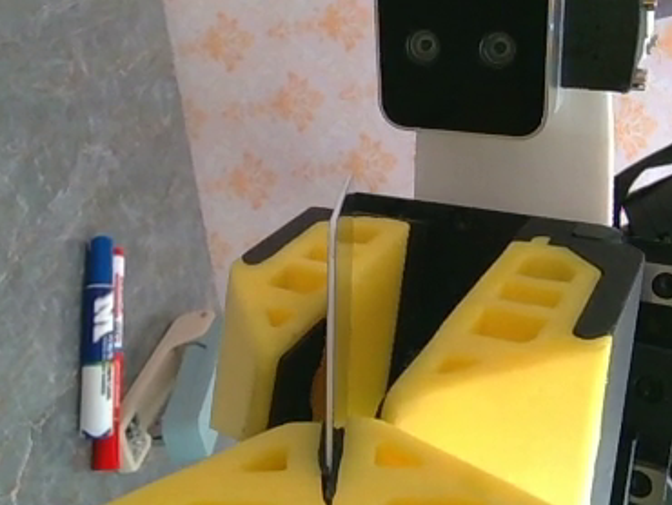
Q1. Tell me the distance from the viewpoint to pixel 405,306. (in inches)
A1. 6.7 inches.

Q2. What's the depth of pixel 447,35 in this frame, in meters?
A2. 0.165 meters.

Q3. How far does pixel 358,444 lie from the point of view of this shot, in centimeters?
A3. 8.5 centimeters.

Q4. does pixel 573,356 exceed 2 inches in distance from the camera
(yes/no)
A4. Yes.

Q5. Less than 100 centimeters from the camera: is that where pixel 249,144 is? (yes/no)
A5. Yes.

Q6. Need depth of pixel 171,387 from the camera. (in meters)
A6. 0.528 meters.

